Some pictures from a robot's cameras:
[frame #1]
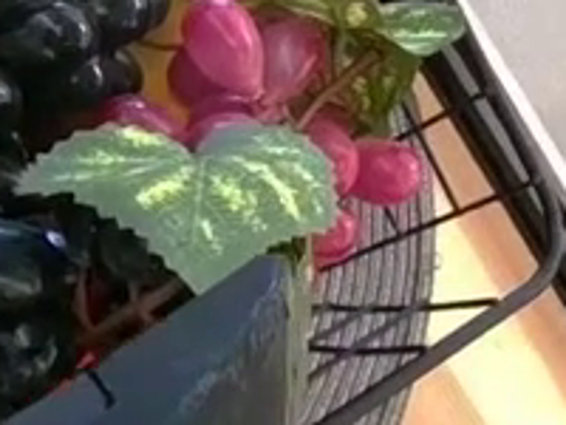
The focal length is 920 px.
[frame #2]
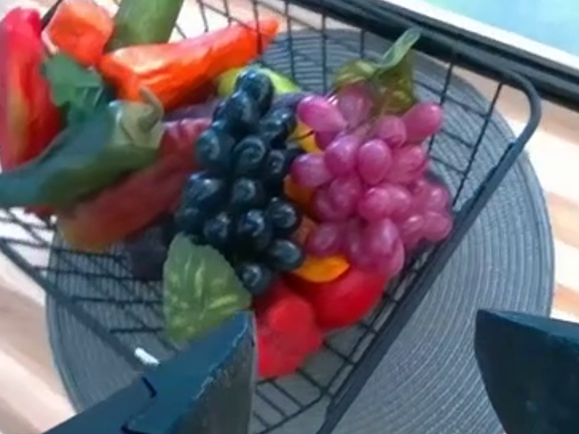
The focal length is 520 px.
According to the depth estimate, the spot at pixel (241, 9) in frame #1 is 21.8 centimetres from the camera.
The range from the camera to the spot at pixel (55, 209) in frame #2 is 32.2 centimetres.
